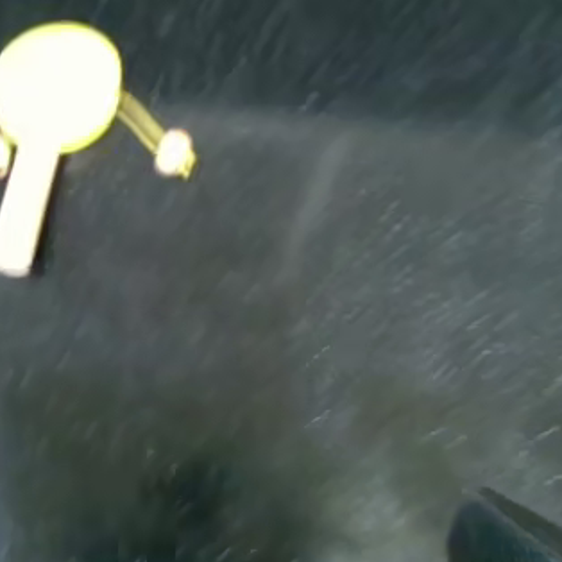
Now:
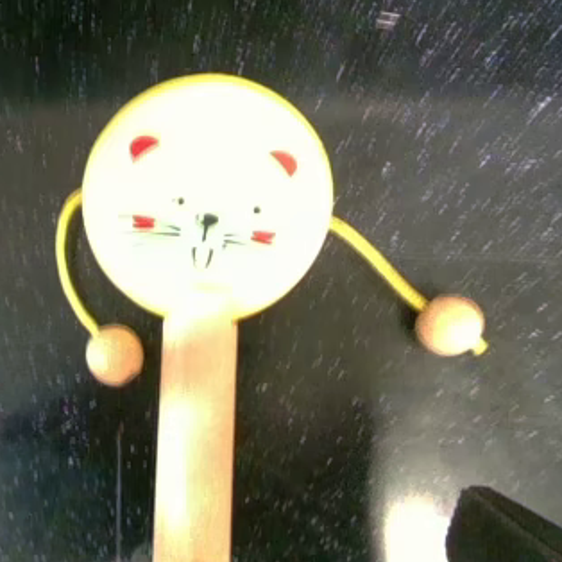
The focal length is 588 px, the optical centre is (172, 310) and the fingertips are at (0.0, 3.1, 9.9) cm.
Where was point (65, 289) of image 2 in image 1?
out of view
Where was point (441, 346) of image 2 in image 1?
[164, 167]
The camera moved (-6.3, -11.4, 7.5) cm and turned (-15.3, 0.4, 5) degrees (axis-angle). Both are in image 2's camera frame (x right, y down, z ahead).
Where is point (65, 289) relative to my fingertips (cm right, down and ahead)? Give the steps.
Match in image 1: out of view, so can't triangulate
Depth by eye ≈ 12.1 cm
Right of the camera = (x - centre x) * depth / focal length = (65 - 172) * 12.1 / 588 = -2.2 cm
Down from the camera = (y - centre y) * depth / focal length = (289 - 310) * 12.1 / 588 = -0.4 cm
Offset = (right, down, depth) - fingertips = (-2.2, -0.4, 12.1) - (0.0, 3.1, 9.9) = (-2.2, -3.5, 2.2) cm
Would the fingertips close on that exact spot? no
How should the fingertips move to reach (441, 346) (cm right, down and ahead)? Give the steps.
Match in image 1: (164, 167)
Lens distortion: small
Without the rotation = (164, 167) rotated by (15.3, -0.4, -5) degrees = (138, -14)
Disparity in y = -14 - 346 = -360 px
Pixels from centre = -14 - 310 = -324 px
Depth = (focal length * move down - pixels from centre * move ahead) / disparity = (588 * (-11.4) - (-324) * 7.5) / (-360) = (-6703.2 - (-2430)) / (-360) = -4273.2 / (-360) = 11.9 cm
Right of the camera = (x - centre x) * depth / focal length = (441 - 172) * 11.9 / 588 = 5.4 cm
Down from the camera = (y - centre y) * depth / focal length = (346 - 310) * 11.9 / 588 = 0.7 cm
Offset = (right, down, depth) - fingertips = (5.4, 0.7, 11.9) - (0.0, 3.1, 9.9) = (5.4, -2.4, 2.0) cm
Would the fingertips close on that exact spot? no
